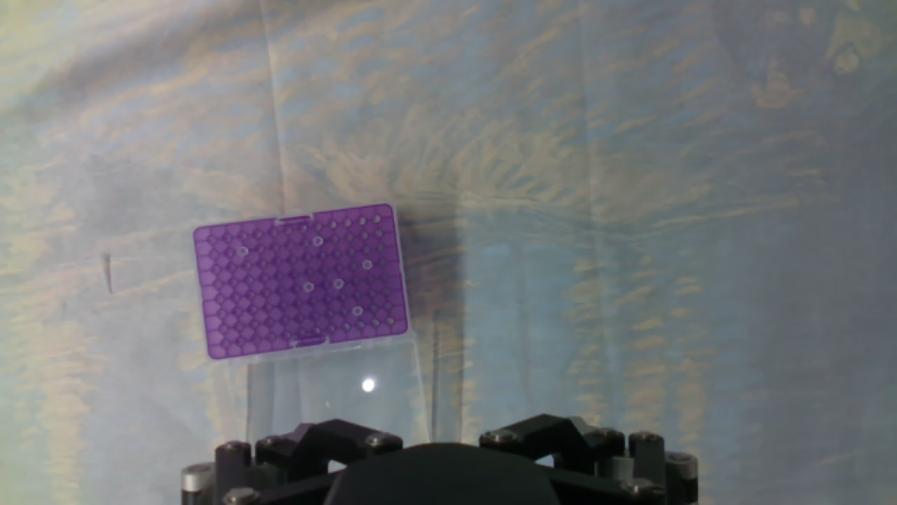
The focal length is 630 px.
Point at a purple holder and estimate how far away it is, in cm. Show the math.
Location: (300, 274)
Opposite edges: (202, 294), (401, 268)
Span in pixels = √((401 - 202)² + (294 - 268)²) = 201 px
True span ≈ 11.8 cm
Distance from the camera = focal length · true span / span in pixels = 630 · 11.8 / 201 = 37.0 cm
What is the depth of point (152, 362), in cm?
42.0
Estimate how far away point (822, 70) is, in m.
0.429
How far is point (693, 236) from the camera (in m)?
0.427
